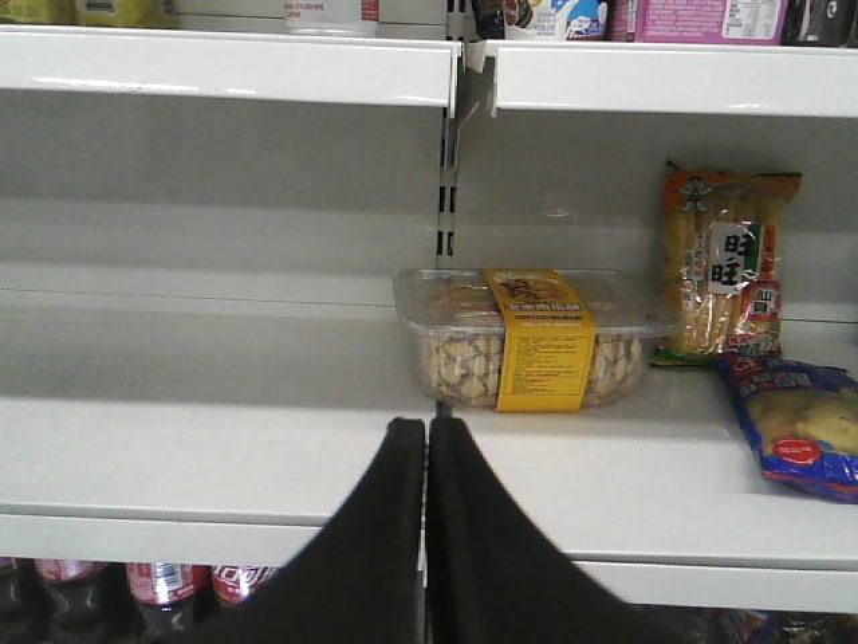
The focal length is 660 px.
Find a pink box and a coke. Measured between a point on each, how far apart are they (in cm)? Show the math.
Pink box: at (638, 20), depth ≈ 39.4 cm
Coke: at (168, 591), depth ≈ 62.0 cm
Difference across the image ≈ 56.6 cm
Depth difference = 62.0 - 39.4 = 22.6 cm
Distance = √(difference across the image² + depth difference²) = √(56.6² + 22.6²) = 60.9 cm
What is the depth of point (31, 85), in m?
0.337
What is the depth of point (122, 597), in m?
0.650
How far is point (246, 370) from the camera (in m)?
0.642
